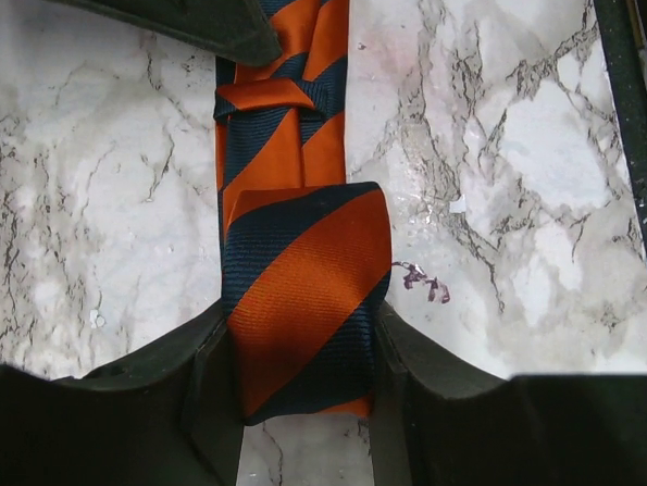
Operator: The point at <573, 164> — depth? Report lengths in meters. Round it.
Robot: 0.17 m or so.
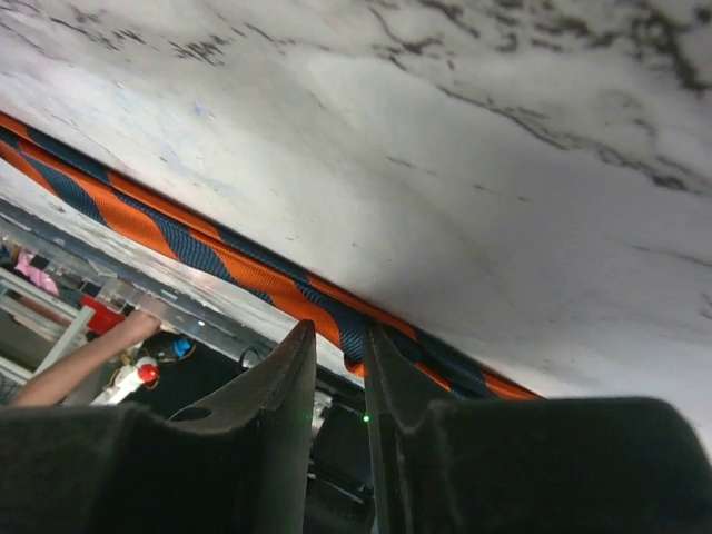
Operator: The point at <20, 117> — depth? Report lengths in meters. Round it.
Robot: 0.13 m or so.
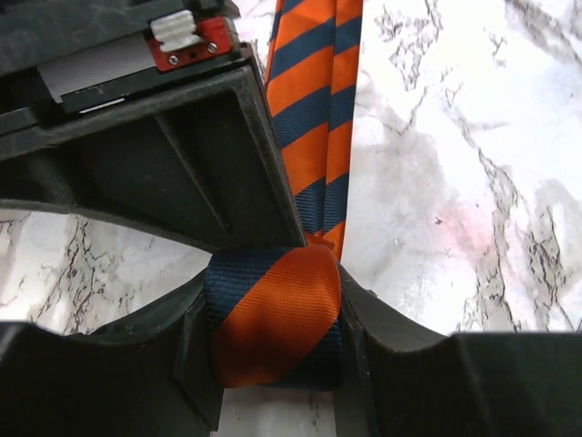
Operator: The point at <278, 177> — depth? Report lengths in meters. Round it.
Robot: 0.10 m or so.
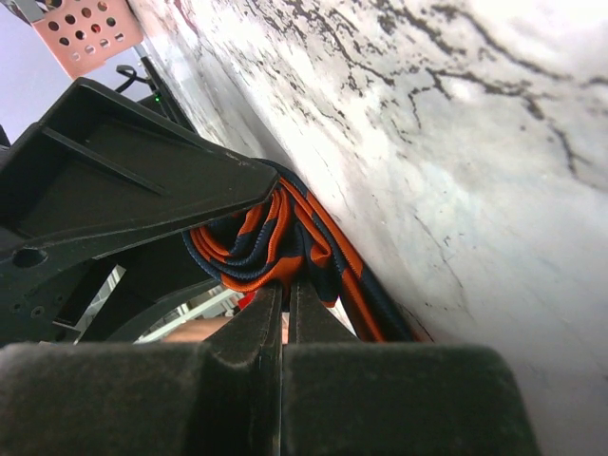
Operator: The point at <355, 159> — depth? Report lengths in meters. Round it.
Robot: 0.08 m or so.
